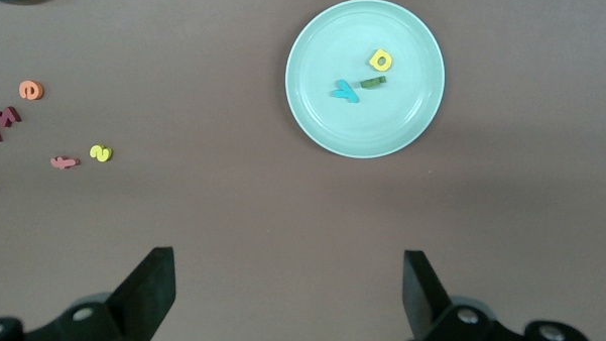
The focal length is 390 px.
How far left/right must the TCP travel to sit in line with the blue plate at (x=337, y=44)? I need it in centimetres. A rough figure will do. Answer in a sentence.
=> The lateral move that lines the hand up with the blue plate is 4 centimetres to the right.
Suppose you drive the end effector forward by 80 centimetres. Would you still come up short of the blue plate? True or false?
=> False
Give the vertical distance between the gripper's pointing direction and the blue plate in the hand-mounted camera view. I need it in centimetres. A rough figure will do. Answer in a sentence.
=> The up/down offset of the blue plate from the tool axis, in the gripper's frame, is 11 centimetres up.
